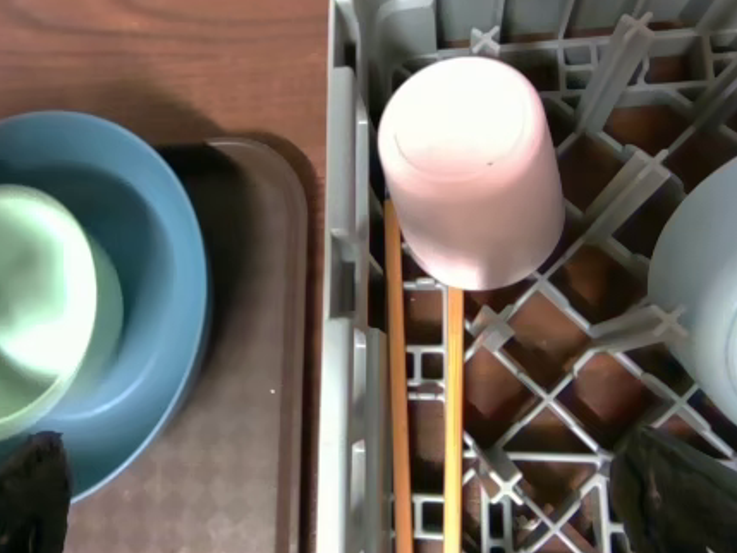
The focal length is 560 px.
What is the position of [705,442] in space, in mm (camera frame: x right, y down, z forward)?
(143, 71, 245)

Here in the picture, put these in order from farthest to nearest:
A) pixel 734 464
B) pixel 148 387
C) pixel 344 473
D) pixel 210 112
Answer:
pixel 210 112 → pixel 148 387 → pixel 734 464 → pixel 344 473

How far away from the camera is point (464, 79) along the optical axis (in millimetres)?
196

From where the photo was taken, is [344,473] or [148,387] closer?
[344,473]

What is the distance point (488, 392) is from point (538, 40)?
18.1 centimetres

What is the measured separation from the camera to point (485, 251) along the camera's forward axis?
22.0 cm

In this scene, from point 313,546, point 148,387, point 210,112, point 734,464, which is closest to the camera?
point 734,464

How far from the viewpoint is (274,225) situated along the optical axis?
1.002ft

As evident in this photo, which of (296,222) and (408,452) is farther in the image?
(296,222)

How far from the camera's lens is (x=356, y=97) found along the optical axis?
215mm

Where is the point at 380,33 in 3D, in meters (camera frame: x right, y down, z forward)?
(0.005, -0.114, 0.261)

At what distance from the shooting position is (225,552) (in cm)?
27.4

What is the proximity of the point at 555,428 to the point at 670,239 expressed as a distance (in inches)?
3.90

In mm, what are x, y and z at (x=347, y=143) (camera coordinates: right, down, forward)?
(-8, -49, 205)

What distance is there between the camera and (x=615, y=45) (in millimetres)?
212

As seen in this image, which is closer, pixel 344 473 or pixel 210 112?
pixel 344 473

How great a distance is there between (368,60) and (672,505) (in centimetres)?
20.9

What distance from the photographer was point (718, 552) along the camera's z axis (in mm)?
73

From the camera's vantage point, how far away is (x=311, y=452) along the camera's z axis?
0.909 ft

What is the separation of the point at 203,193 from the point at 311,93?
0.085 m

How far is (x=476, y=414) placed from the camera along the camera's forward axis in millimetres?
271

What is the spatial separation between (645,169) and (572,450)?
5.17 inches

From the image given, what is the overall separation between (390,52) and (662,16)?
13.3 centimetres
